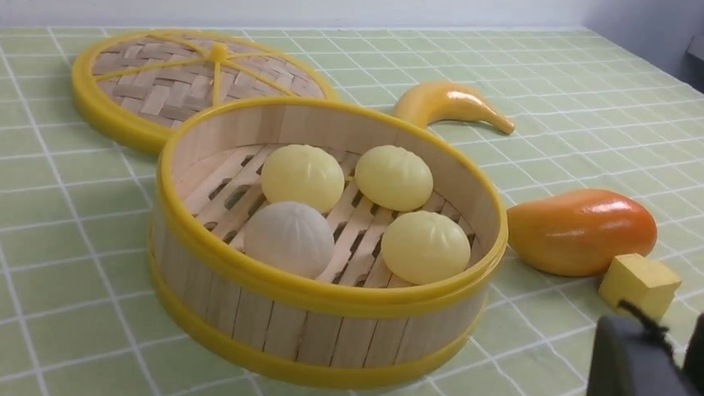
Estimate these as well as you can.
The spot at pixel 69,266 vs the spot at pixel 600,2, which is nearer the lens?
the spot at pixel 69,266
Please determine how far apart the spot at pixel 556,89 and the spot at pixel 158,246 are.
59.2cm
Next, the distance between the spot at pixel 422,176 and the spot at pixel 69,266.
22.7cm
